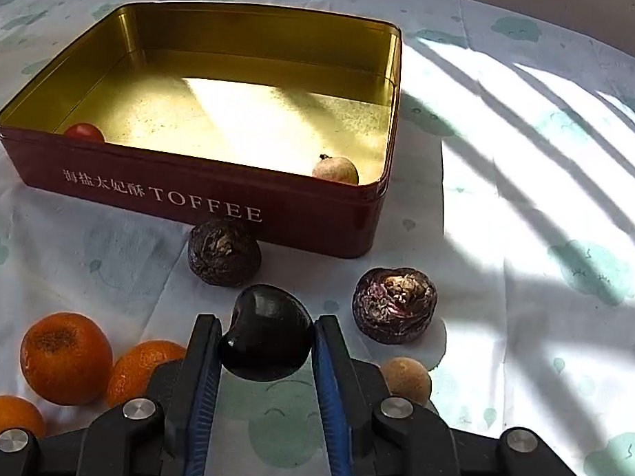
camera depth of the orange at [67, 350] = 15 centimeters
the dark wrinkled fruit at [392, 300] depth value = 17 centimeters
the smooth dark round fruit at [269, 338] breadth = 2 centimeters
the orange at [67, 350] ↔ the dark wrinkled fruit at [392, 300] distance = 14 centimeters
